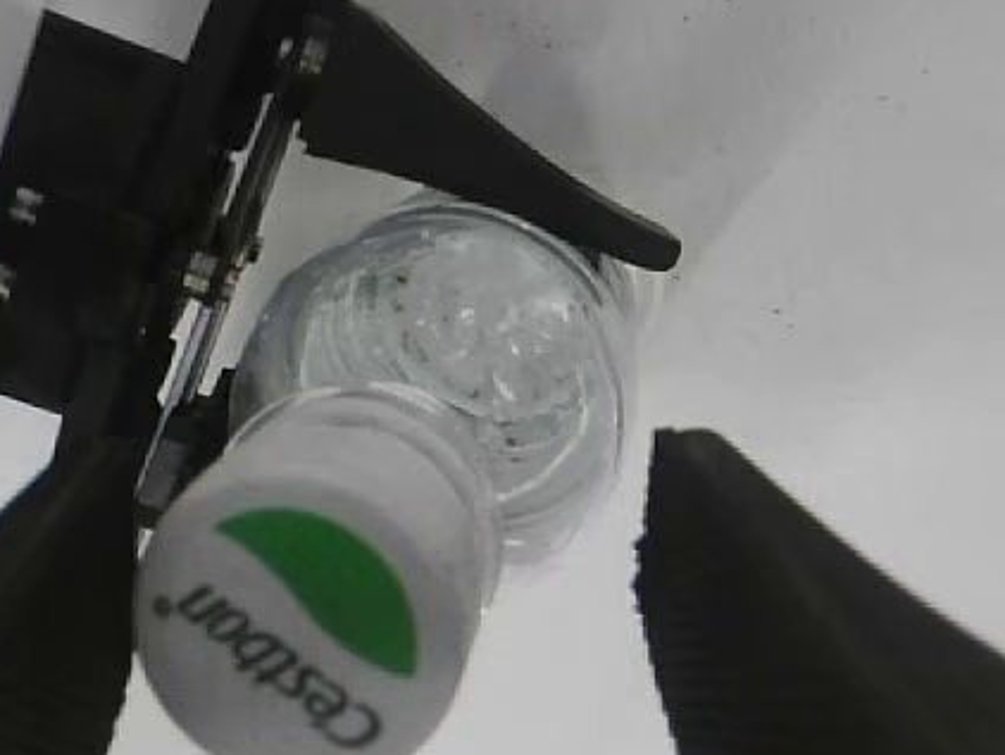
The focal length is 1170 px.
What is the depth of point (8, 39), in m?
0.111
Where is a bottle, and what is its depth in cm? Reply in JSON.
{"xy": [315, 649], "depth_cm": 9.6}
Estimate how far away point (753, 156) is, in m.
0.252
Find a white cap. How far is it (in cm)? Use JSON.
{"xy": [315, 582], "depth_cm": 9.5}
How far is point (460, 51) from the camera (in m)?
0.264
